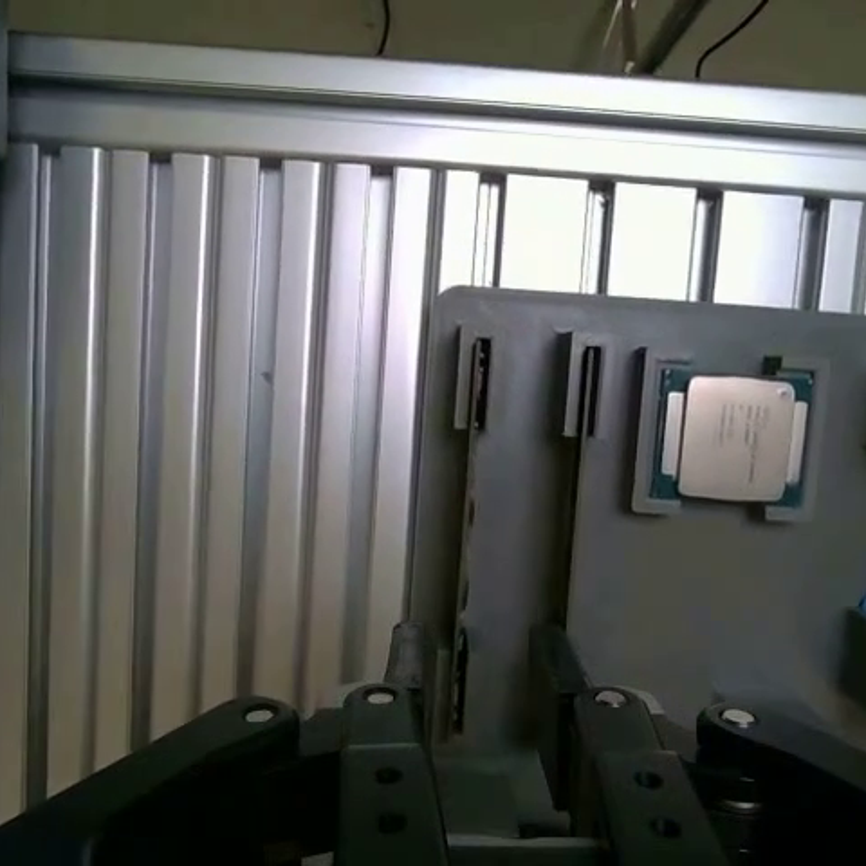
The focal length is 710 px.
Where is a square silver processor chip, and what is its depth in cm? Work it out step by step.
Location: (737, 419)
Opposite edges: (730, 501), (743, 377)
Size in pixels = √((743 - 730)² + (501 - 377)²) = 125 px
True size ≈ 4.3 cm
Depth = focal length × true size / size in pixels = 710 × 4.3 / 125 = 24.4 cm
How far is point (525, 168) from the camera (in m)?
0.258
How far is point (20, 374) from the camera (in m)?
0.262
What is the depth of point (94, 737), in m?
0.272
